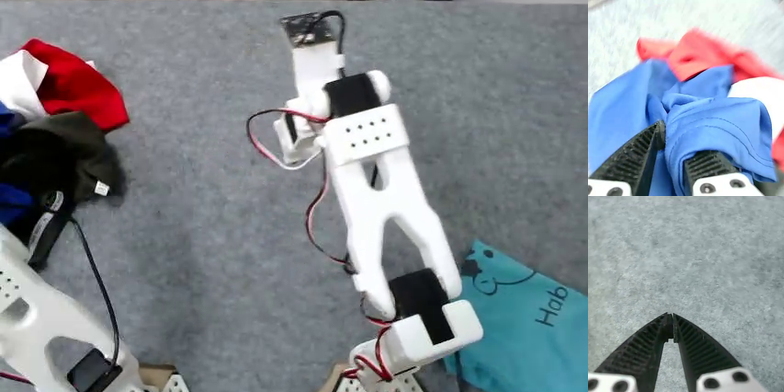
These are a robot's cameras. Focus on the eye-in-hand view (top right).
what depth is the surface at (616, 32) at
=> About 32.6 centimeters.
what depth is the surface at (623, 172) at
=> About 8.4 centimeters.
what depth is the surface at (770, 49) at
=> About 34.2 centimeters.
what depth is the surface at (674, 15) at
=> About 34.5 centimeters.
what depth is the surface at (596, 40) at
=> About 31.9 centimeters.
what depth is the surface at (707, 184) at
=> About 7.5 centimeters.
